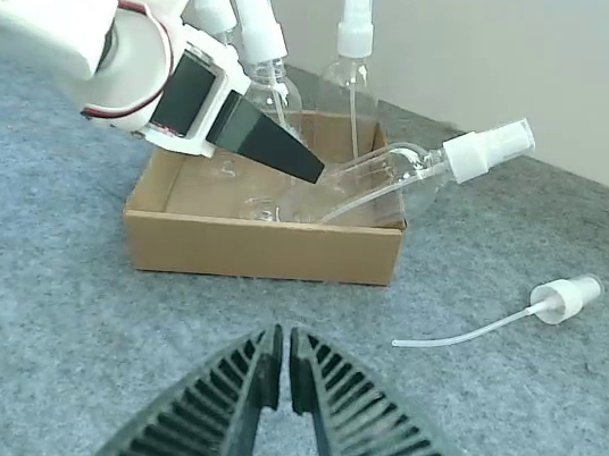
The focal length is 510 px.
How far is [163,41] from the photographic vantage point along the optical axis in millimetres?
187

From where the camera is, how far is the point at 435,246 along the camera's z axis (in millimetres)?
339

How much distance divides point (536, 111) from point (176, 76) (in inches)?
13.45

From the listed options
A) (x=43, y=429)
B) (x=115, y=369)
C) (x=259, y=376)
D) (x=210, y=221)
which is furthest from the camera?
(x=210, y=221)

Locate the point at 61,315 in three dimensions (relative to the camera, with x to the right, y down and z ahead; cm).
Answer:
(-12.6, 4.6, 27.1)

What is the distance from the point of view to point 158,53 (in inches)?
7.35

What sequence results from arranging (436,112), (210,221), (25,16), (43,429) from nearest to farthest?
(25,16) → (43,429) → (210,221) → (436,112)

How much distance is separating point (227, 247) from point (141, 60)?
12.2 cm

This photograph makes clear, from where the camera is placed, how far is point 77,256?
0.308m

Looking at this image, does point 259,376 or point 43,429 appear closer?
point 259,376

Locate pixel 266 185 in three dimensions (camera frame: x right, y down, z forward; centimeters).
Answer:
(-2.8, -3.2, 38.1)

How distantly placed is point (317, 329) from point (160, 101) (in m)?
0.140

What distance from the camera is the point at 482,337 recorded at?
27.6 centimetres

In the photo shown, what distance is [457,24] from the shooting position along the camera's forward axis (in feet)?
1.473

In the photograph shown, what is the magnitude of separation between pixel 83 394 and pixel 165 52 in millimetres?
154

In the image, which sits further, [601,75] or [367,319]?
[601,75]

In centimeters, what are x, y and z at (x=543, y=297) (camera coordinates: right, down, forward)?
(13.6, 4.0, 28.7)

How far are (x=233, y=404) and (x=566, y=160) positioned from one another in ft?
1.385

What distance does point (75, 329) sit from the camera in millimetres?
264

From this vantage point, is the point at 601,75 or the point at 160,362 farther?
the point at 601,75

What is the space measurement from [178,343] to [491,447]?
15.6cm

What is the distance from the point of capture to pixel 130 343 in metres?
0.259

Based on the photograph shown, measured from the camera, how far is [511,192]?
400 mm
